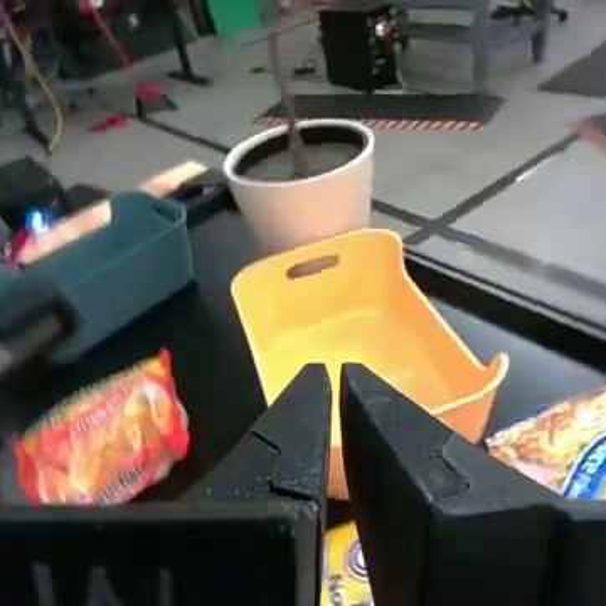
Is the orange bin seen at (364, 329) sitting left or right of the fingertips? Right, no doubt.
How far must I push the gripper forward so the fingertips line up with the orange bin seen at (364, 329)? The orange bin seen at (364, 329) is 0.344 meters ahead.
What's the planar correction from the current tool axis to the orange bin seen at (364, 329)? Aligning the claw with the orange bin seen at (364, 329) in the gripper's own frame takes 0.051 meters to the right and 0.134 meters down.
